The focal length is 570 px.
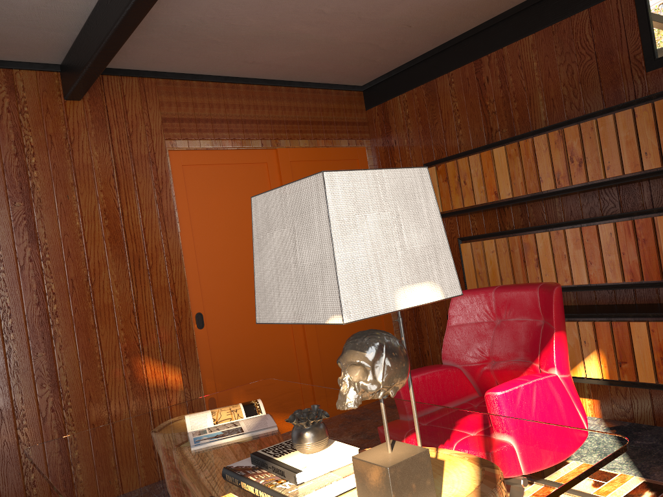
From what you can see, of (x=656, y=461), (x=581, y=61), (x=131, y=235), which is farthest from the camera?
(x=131, y=235)

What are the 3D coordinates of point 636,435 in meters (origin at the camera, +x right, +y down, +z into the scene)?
(1.65, 1.01, 3.12)

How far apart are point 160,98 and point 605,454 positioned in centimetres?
332

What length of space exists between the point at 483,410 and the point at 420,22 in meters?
2.41

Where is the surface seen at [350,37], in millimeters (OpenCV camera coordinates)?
(122, -1351, 3669)

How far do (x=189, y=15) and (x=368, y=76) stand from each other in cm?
187

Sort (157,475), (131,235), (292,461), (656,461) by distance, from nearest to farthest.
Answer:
(292,461)
(157,475)
(656,461)
(131,235)

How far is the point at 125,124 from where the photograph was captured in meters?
3.61

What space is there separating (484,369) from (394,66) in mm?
2660

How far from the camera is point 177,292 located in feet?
12.1

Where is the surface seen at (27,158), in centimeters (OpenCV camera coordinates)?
(-173, -51, 326)

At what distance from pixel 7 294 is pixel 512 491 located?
2871 mm

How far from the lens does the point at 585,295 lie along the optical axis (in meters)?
3.45

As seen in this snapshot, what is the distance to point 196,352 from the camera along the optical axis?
3.73 m

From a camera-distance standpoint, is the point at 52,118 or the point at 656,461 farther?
the point at 52,118

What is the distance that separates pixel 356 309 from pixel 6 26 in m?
2.74

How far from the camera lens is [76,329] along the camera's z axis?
332cm

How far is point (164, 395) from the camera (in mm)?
3583

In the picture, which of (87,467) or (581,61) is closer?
(87,467)

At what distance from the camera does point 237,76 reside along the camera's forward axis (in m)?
4.08

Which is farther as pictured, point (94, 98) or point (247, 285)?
point (247, 285)

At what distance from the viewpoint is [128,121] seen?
362cm

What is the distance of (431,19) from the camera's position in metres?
3.59
